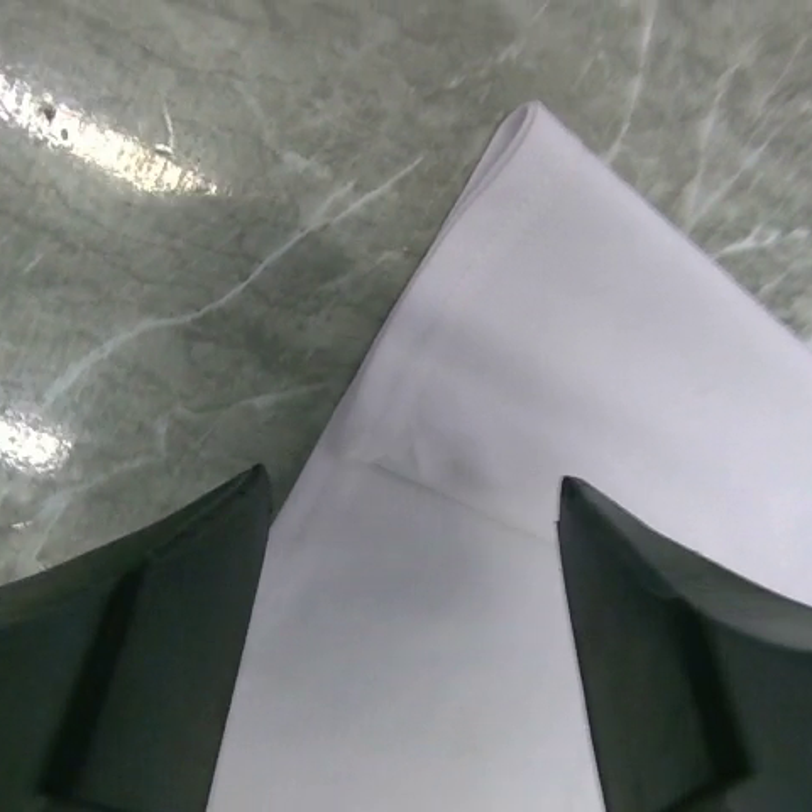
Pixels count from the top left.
Depth reading at the white cloth @ <564, 337> (cm)?
=> 22.1 centimeters
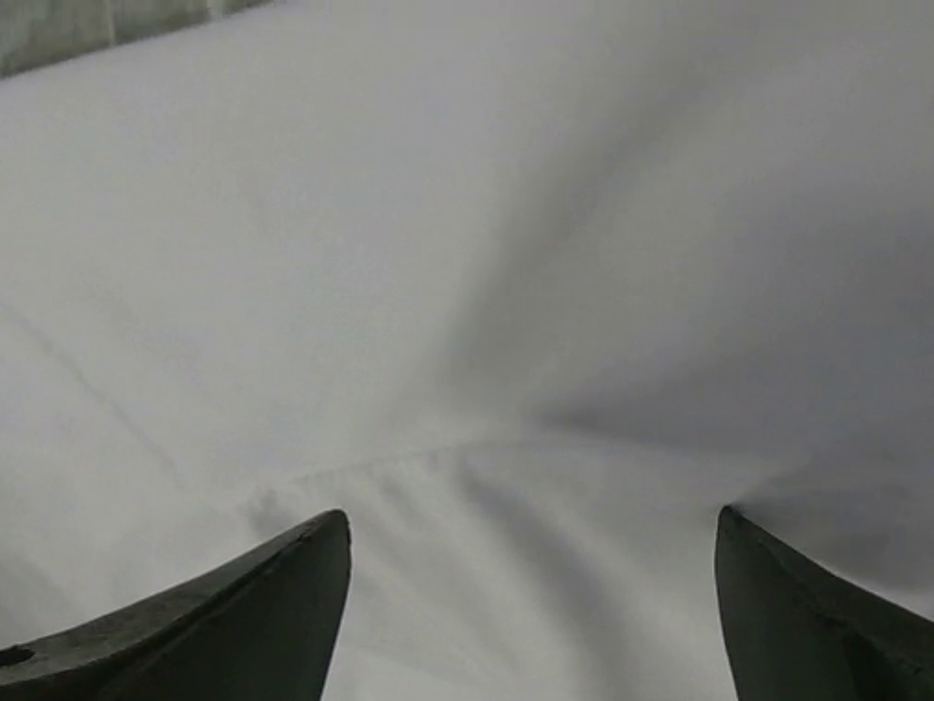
Depth reading at the white cloth @ <516, 282> (cm)?
=> 15.1 centimeters
